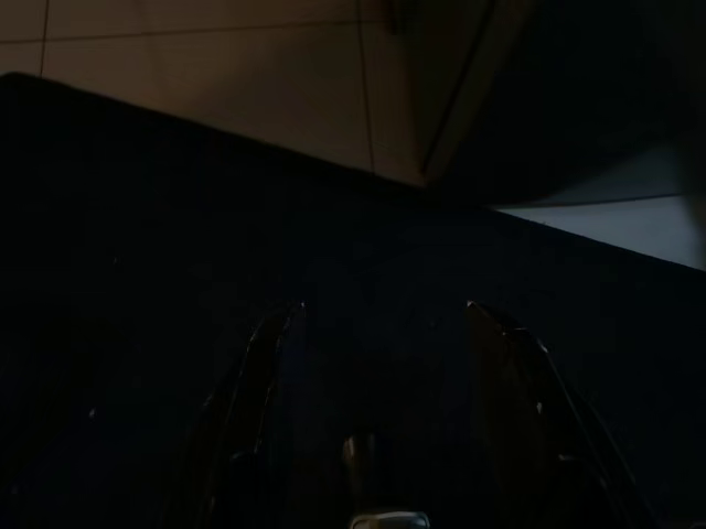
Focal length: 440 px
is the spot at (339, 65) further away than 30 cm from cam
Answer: Yes
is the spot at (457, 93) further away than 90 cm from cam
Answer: No
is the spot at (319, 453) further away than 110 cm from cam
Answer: No
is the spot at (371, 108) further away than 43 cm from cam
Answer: Yes
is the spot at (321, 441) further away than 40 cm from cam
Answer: Yes
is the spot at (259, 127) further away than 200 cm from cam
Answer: No
